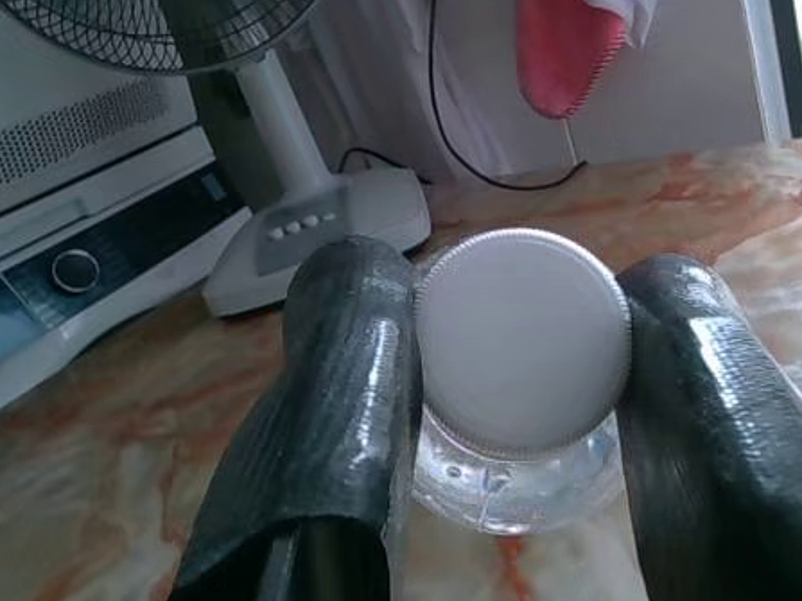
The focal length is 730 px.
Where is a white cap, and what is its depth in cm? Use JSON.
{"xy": [521, 313], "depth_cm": 9.1}
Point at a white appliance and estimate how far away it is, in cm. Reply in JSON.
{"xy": [58, 196], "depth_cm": 77.6}
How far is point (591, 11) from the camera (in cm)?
70.2
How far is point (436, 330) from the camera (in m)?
0.091
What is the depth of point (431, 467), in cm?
10.9
